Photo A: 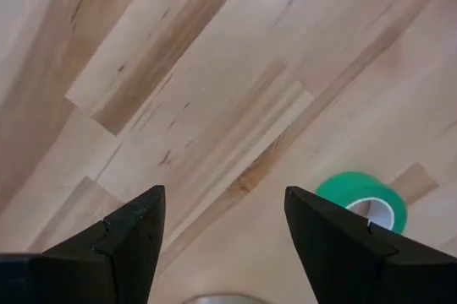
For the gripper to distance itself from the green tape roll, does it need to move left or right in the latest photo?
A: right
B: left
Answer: B
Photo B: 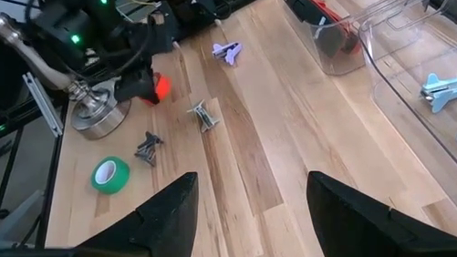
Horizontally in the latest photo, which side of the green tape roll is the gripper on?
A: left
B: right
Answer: B
